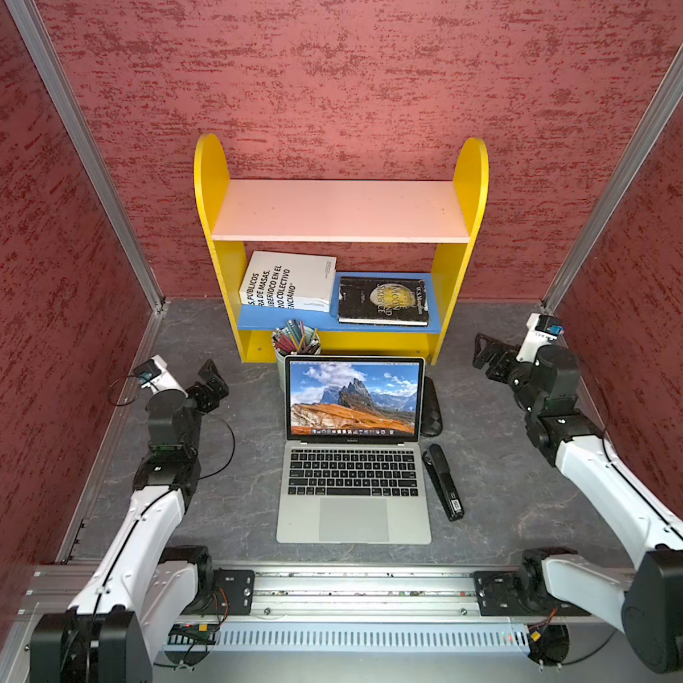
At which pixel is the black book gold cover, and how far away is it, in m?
(362, 301), 1.011 m
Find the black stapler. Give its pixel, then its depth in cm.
(434, 459), 87.2 cm
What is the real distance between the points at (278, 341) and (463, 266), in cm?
43.1
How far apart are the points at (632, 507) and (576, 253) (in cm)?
82.2
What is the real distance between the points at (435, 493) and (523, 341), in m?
0.377
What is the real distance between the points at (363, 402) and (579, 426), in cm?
42.8
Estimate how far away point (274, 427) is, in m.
0.973
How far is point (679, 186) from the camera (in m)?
0.810
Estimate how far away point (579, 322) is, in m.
1.143
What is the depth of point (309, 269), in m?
1.044
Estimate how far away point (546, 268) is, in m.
1.188
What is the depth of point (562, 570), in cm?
61.0
